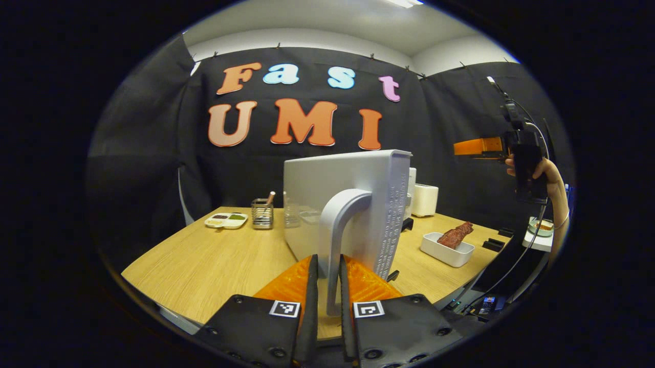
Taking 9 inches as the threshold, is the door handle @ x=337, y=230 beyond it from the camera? no
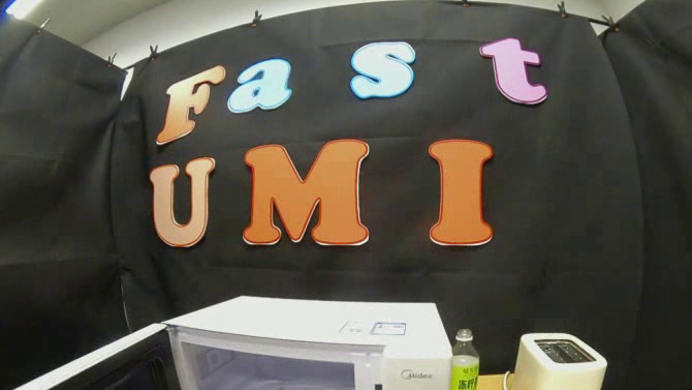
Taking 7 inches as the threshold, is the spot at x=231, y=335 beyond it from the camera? yes
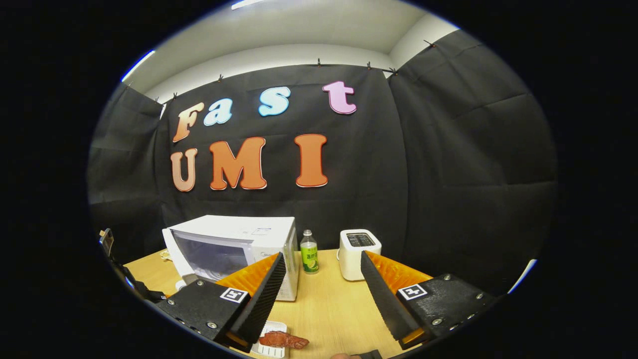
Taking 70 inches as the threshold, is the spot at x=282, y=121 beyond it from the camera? no
